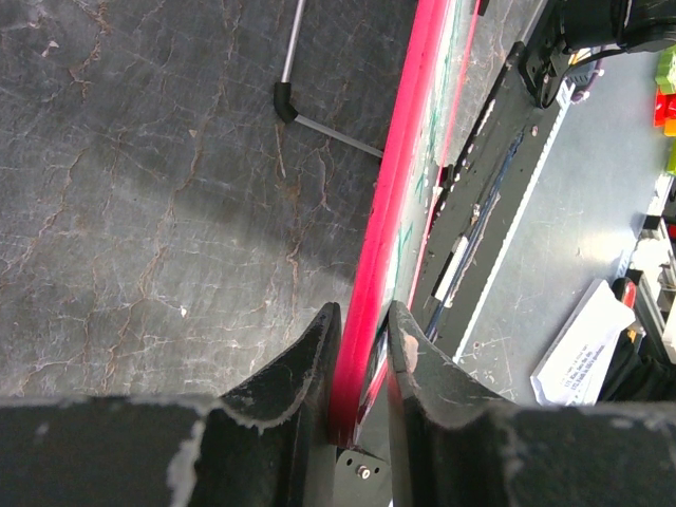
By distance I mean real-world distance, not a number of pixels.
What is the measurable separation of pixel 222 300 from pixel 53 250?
0.319 ft

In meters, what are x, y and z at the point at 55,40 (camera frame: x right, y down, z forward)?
(-0.133, -0.100, 0.223)

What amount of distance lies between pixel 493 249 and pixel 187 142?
342 mm

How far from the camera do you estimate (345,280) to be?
0.361m

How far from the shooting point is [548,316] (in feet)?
1.961

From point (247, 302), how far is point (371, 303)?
0.702ft

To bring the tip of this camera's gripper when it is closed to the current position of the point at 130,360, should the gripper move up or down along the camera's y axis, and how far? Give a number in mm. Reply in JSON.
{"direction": "down", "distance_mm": 42}

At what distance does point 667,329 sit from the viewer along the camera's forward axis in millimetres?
920

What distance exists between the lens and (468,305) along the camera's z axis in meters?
0.471

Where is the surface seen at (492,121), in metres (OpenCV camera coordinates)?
(0.157, -0.133, 0.454)

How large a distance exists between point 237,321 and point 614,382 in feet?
3.152

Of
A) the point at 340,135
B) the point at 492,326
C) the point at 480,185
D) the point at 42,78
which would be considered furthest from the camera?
the point at 492,326

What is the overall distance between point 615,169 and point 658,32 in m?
0.301

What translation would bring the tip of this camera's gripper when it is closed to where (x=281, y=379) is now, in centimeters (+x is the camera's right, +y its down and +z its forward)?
(-1.8, 0.5, -6.2)

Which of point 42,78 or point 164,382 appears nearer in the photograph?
point 42,78

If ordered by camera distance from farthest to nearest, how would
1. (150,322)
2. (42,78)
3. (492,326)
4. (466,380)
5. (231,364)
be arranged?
(492,326) → (231,364) → (150,322) → (42,78) → (466,380)

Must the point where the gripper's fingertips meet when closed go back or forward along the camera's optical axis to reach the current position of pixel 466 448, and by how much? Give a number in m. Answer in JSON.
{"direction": "back", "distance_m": 0.113}

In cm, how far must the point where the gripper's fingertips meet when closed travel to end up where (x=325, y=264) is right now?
19.8

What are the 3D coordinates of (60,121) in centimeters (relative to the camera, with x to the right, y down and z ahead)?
(-13.4, -6.4, 22.9)

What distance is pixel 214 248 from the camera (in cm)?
28.9

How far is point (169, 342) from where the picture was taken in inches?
11.02

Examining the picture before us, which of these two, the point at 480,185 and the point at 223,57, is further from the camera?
the point at 480,185

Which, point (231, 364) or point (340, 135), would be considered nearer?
point (231, 364)

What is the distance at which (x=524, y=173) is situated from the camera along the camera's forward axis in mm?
505

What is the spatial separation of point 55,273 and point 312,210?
0.525 feet

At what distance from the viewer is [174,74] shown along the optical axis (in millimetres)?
258

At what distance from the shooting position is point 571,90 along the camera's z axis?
0.541 metres
